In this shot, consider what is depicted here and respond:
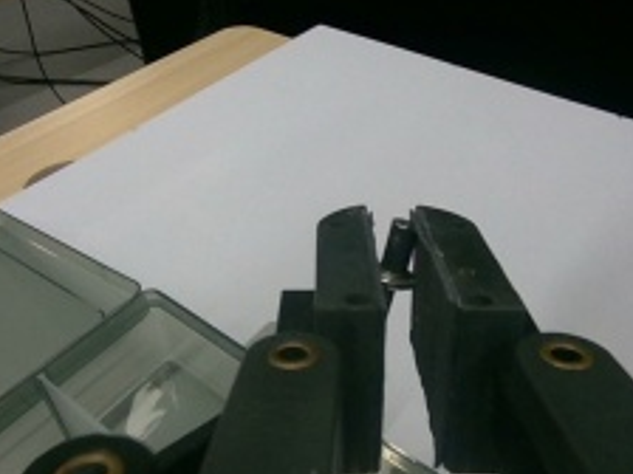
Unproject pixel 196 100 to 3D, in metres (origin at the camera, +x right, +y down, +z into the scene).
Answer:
(-0.082, -0.095, 0.425)

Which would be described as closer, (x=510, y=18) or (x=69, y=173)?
(x=69, y=173)

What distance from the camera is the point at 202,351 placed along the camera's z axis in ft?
0.776

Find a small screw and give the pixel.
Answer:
(397, 249)

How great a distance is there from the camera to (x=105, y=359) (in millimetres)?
236

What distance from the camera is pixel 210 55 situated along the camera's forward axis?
1.710 feet

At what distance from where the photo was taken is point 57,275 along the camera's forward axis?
280mm

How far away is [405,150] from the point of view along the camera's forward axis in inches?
14.78

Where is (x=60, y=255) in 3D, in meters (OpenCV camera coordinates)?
(-0.116, 0.008, 0.284)

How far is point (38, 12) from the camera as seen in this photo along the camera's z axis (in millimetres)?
2175

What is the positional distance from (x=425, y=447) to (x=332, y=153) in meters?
0.196

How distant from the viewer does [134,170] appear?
36.5 centimetres

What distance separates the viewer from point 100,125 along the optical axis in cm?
43.8

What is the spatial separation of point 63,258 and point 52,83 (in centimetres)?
169.3

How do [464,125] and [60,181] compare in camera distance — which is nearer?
[60,181]

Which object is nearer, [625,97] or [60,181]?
[60,181]

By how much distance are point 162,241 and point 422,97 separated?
0.695 ft

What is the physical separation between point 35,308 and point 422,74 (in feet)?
1.009
